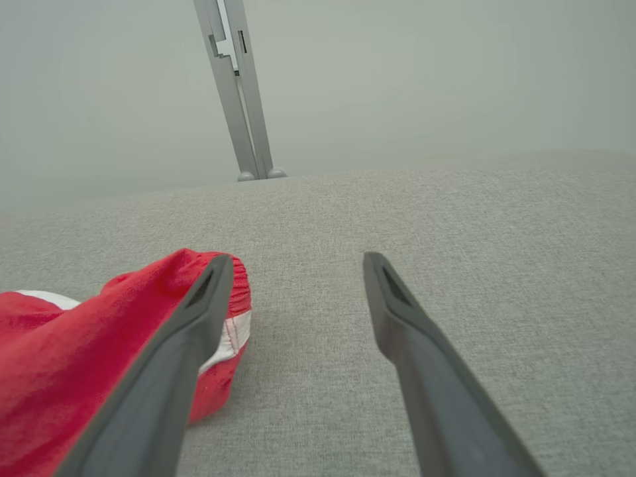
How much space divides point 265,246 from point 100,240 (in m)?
0.184

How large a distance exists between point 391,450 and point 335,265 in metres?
0.130

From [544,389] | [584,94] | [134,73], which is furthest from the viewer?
[584,94]

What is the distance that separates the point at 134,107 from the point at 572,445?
75.8cm

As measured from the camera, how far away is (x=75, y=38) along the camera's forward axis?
1.752 feet

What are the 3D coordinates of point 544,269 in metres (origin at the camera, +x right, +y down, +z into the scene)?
(0.163, 0.023, 0.250)

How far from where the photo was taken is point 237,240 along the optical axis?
29.8cm

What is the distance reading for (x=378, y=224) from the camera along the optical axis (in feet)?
0.994

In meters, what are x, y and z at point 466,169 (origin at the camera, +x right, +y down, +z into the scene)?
(0.167, -0.078, 0.386)

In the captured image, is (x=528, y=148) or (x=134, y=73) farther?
(x=528, y=148)

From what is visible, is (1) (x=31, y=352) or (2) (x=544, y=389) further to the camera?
(2) (x=544, y=389)

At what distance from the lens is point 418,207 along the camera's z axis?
323 mm

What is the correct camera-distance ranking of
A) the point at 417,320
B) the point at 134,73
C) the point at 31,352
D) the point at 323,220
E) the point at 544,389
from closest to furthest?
the point at 417,320
the point at 31,352
the point at 544,389
the point at 323,220
the point at 134,73

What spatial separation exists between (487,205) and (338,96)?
0.403 m

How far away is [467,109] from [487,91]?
0.043 m

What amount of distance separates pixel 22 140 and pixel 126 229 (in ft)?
1.905

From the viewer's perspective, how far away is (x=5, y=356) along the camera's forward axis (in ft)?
0.419

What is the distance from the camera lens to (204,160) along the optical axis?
69.4 cm

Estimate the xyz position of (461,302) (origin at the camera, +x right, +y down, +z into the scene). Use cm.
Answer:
(9.6, 4.3, 23.1)

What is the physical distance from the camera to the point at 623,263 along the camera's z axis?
25.3cm

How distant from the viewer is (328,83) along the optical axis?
1.993ft

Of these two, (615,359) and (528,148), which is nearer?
(615,359)

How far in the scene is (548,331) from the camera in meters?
0.212
